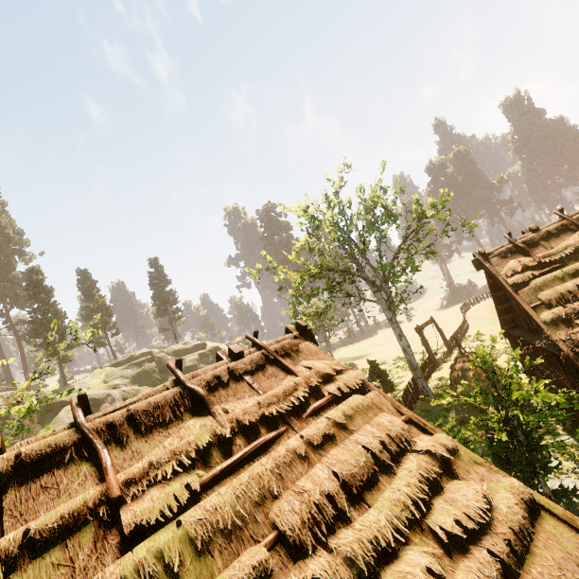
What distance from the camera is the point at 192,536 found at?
3.70 metres

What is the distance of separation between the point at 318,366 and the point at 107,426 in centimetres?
416

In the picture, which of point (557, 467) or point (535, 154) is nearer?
point (557, 467)

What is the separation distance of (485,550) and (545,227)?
13.4m

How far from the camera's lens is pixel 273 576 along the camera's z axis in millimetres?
3592

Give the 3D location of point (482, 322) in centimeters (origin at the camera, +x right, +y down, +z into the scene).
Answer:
(2476, 427, 3907)

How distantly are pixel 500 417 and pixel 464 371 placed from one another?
7.61 m

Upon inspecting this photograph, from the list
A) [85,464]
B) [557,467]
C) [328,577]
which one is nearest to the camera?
[328,577]

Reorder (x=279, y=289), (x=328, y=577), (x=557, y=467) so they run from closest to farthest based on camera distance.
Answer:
(x=328, y=577) → (x=557, y=467) → (x=279, y=289)

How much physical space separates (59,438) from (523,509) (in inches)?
276

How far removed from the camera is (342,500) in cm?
433

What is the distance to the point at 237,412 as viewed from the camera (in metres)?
5.52

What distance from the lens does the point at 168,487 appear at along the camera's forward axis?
4.19 meters

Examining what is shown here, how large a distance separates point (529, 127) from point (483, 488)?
347ft

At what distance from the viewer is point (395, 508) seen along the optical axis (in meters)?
4.29

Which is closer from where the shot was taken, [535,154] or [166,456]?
[166,456]

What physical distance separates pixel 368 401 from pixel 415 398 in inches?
686

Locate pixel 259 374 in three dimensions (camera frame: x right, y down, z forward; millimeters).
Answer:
(-659, 1875, 6660)

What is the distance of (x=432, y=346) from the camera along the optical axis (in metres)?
35.2

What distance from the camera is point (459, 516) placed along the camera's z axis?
4177 mm

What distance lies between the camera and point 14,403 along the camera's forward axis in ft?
101

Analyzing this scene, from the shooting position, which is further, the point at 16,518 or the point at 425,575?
the point at 16,518

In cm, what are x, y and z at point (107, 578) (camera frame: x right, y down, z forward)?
(-198, 315, 329)
